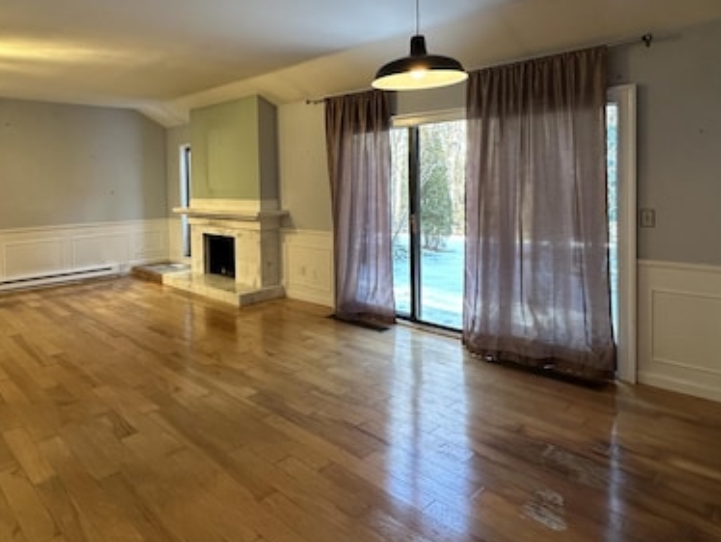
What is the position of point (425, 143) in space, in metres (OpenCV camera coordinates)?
(0.62, -1.32, 4.88)

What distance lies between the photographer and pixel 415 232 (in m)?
5.13

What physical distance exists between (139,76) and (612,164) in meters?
4.73

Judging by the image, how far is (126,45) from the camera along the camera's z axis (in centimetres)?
381

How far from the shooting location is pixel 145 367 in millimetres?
3886

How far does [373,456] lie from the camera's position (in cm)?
283

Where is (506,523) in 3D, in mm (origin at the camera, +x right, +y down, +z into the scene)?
(591, 1045, 2382)

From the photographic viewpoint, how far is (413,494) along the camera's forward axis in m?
2.54

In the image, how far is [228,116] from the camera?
19.9ft

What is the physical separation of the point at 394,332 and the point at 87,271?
17.0 feet

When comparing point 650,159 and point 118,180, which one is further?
point 118,180

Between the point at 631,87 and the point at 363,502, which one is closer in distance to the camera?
the point at 363,502

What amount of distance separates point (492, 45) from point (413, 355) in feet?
8.67

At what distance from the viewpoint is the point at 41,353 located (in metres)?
4.08

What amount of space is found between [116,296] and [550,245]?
5172 mm

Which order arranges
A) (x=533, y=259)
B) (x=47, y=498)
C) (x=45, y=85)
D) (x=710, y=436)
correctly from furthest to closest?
(x=45, y=85) > (x=533, y=259) > (x=710, y=436) > (x=47, y=498)

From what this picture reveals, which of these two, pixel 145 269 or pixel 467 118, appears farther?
pixel 145 269

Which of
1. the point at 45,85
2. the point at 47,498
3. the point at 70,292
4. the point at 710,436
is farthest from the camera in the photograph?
the point at 70,292

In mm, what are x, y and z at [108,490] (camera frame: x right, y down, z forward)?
(-1242, 1045, 2413)

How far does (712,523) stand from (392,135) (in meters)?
3.67

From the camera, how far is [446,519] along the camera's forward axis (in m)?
2.38

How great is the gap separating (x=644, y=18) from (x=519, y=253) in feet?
6.02

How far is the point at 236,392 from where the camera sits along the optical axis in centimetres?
351
